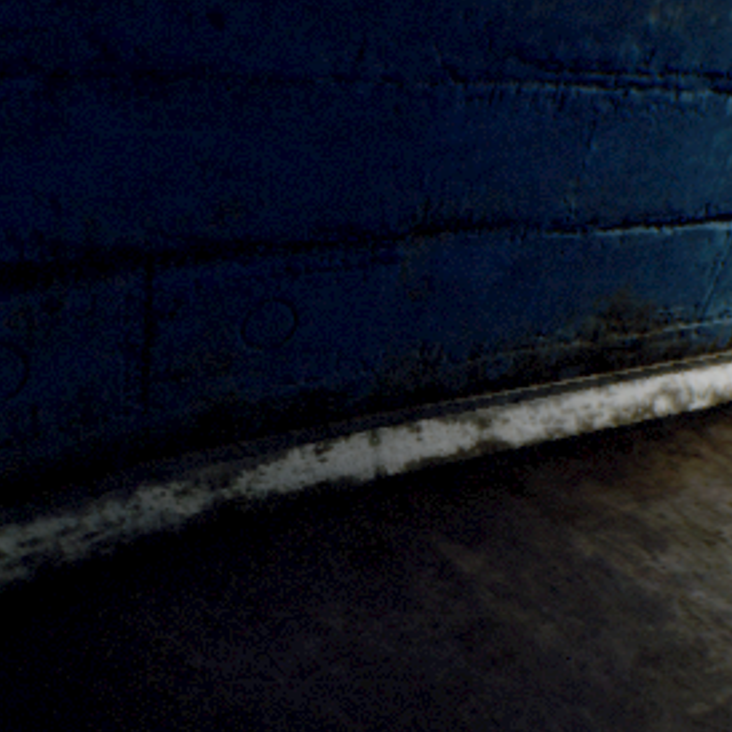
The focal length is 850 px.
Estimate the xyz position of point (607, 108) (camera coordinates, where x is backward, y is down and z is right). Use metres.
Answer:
(-2.25, -0.57, 0.55)

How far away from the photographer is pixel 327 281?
1959mm

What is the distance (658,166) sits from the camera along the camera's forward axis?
8.03 ft

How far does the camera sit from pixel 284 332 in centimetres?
194

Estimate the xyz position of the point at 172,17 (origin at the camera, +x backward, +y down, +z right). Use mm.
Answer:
(-1524, -552, -329)

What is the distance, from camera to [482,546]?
2063 millimetres

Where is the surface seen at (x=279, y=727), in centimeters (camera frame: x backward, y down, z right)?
(-142, 64, -15)

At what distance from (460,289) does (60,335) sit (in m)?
1.03

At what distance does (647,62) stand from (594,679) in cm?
143

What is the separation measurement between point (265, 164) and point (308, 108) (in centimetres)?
13

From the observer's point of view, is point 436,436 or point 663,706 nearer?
point 663,706

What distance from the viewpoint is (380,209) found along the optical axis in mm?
1973

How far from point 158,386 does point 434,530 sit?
0.77 metres

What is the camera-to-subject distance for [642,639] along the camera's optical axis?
184 centimetres

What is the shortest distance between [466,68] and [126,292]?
852 mm

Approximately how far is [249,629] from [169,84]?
3.30 ft

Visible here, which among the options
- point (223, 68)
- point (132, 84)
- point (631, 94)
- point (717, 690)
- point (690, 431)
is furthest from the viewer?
point (690, 431)

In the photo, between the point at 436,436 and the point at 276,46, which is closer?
the point at 276,46

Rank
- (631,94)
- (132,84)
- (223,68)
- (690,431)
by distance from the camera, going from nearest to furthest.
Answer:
1. (132,84)
2. (223,68)
3. (631,94)
4. (690,431)

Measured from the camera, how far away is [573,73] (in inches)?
84.2

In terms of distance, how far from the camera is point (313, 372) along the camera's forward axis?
204 cm

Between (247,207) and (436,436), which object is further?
(436,436)

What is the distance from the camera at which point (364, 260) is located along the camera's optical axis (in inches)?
78.8
